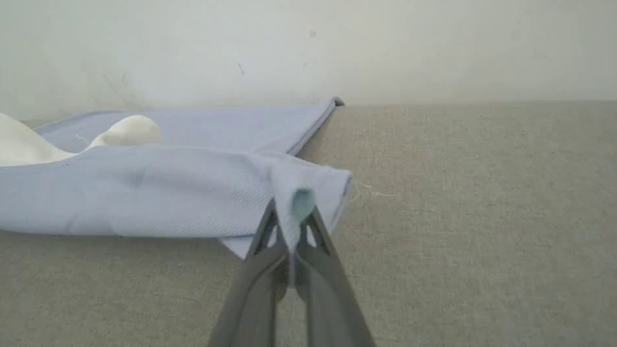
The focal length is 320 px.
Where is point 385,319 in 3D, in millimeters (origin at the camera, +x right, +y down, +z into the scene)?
(49, 93, 209)

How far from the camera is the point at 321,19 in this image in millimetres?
451

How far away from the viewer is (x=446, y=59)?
47.9 cm

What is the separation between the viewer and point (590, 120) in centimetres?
35.9

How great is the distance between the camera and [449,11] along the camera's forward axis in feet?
1.411

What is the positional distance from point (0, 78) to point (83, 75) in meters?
0.191

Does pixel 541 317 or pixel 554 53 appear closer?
pixel 541 317

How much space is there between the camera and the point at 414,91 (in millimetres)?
523

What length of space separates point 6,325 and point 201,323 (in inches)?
6.02

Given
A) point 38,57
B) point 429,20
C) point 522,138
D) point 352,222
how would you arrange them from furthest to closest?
point 38,57, point 429,20, point 522,138, point 352,222

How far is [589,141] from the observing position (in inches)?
12.97

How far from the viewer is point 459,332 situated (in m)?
0.201

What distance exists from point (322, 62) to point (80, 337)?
1.449ft

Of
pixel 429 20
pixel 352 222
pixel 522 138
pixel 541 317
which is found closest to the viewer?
pixel 541 317

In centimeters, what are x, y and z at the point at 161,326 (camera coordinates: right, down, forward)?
(-9.9, 10.4, 21.4)

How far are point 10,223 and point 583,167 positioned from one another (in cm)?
49.4

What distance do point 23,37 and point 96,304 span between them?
1.791 feet

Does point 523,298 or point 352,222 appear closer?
point 523,298

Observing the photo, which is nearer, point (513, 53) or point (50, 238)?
point (50, 238)

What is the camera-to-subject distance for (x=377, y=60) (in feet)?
1.608

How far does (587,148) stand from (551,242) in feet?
0.482

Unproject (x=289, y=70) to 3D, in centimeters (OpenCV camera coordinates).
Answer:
(-3.0, -16.5, 51.4)

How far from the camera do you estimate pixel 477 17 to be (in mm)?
433
